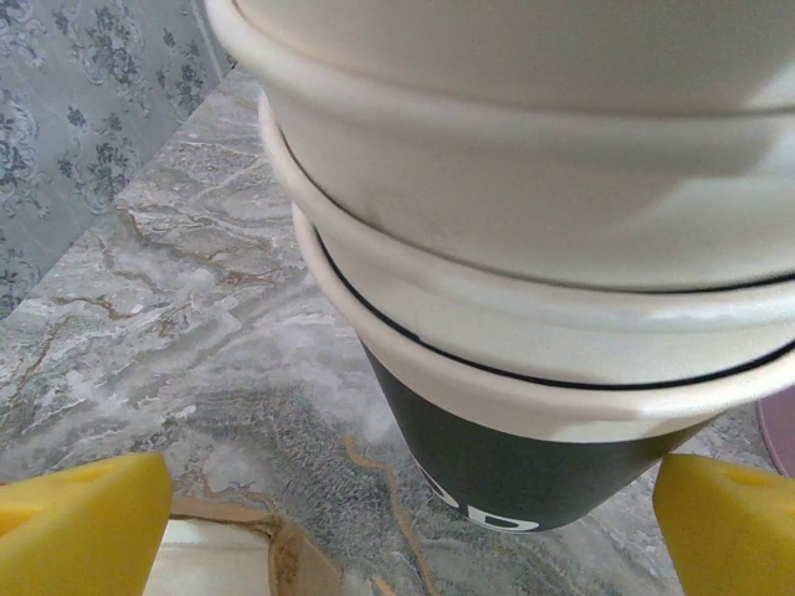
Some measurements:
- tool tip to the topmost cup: 0.079 m
